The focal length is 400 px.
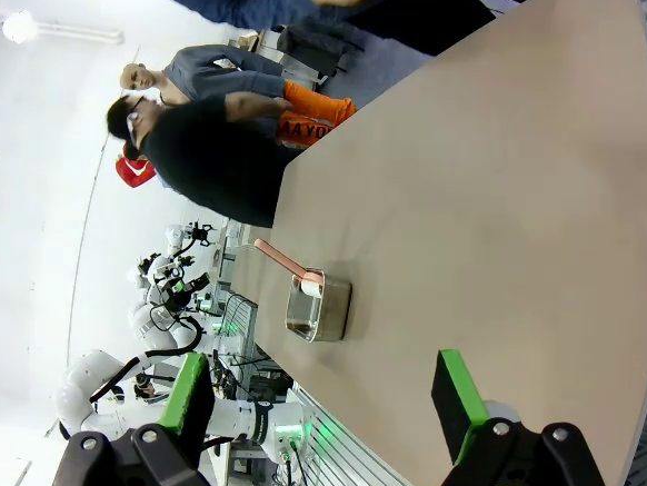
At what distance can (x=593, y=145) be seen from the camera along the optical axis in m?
0.295

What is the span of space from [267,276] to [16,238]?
424.5 cm

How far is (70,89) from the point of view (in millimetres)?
3837

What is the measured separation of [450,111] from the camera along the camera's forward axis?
520 mm

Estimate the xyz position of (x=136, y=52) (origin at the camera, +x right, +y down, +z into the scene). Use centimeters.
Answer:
(-226.0, -230.0, 412.6)

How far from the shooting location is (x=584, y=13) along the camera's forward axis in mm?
307

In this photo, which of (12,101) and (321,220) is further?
(12,101)

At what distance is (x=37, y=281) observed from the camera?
3952mm

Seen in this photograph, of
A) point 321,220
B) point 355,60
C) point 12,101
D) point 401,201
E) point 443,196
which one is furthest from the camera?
point 12,101

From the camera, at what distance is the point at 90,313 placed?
4.371 meters

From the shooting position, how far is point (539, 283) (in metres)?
0.332

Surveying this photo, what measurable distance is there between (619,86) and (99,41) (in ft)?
17.069

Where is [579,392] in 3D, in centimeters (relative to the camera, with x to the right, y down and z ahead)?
(20.5, 11.8, 26.2)

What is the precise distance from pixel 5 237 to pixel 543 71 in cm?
517.1

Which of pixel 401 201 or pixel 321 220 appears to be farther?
pixel 321 220

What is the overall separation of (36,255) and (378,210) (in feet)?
15.671

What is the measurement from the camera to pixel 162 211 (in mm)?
4594

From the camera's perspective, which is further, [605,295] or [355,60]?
[355,60]

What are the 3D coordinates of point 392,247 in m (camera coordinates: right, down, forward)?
(0.103, 0.006, 0.593)

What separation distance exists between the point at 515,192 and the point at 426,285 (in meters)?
0.170

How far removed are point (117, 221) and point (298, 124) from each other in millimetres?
3376

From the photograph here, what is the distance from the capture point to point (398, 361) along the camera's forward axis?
51.4 centimetres

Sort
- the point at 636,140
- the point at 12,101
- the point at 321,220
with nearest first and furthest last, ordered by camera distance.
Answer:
1. the point at 636,140
2. the point at 321,220
3. the point at 12,101
